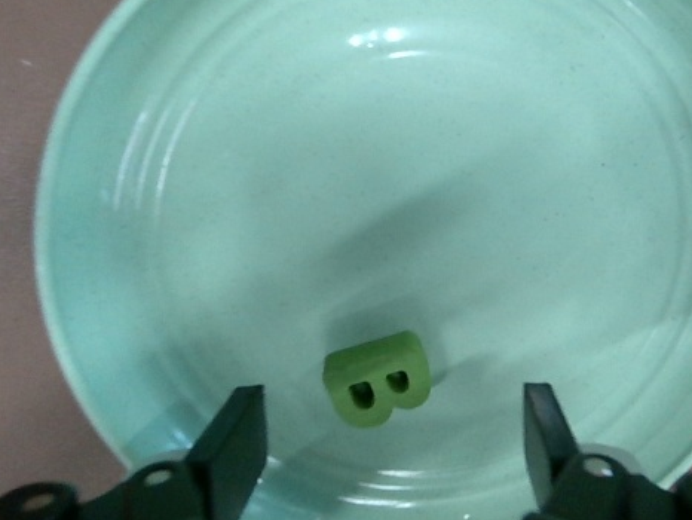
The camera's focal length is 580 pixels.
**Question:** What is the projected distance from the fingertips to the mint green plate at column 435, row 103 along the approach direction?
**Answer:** Approx. 0.005 m.

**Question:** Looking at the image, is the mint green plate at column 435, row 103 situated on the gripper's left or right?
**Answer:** right

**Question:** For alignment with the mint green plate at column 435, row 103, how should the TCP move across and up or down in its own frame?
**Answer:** Right by 0.012 m / up by 0.085 m.

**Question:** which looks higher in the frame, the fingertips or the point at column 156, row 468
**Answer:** The fingertips.

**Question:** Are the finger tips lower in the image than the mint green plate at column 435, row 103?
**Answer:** Yes.

